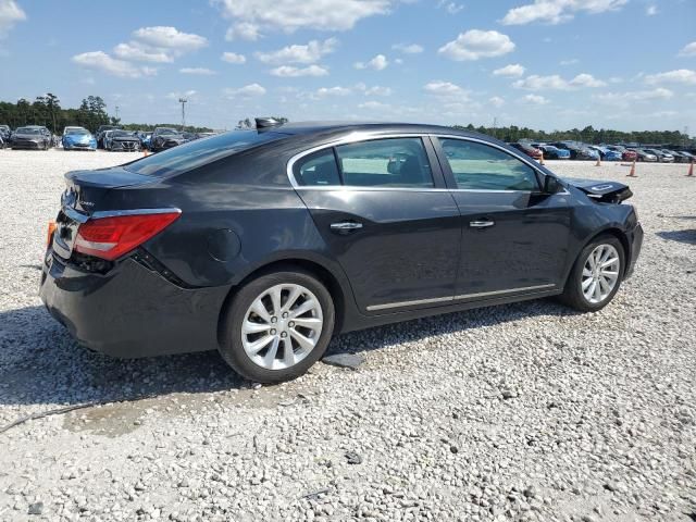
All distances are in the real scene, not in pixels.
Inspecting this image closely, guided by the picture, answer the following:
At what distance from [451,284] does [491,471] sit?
1638 millimetres

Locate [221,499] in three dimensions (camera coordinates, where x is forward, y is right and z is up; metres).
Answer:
(2.47, -0.56, -1.05)

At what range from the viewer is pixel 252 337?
3.44 m

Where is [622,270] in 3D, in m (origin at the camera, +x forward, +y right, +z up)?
(5.23, 2.55, -0.09)

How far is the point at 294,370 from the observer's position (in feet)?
11.6

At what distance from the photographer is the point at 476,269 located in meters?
4.23

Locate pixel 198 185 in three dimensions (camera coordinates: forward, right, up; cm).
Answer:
(326, -87, 44)

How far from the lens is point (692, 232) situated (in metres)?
9.41

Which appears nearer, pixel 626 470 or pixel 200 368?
pixel 626 470

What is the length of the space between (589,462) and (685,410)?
3.34 ft

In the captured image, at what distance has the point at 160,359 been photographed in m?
3.81

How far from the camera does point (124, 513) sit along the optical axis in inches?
93.0

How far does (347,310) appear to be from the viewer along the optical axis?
373 centimetres

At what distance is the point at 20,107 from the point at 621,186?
82.6m

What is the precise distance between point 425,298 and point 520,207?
110cm

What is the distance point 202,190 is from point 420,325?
2203 mm

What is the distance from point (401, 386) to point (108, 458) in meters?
1.74

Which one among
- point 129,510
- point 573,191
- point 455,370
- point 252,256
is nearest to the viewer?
point 129,510

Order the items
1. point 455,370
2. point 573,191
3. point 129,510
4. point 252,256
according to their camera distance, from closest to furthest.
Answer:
point 129,510 → point 252,256 → point 455,370 → point 573,191

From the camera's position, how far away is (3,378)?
3.47 metres

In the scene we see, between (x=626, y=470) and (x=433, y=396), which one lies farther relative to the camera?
(x=433, y=396)

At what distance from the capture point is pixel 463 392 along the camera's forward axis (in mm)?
3551

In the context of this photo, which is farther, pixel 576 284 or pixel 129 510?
pixel 576 284
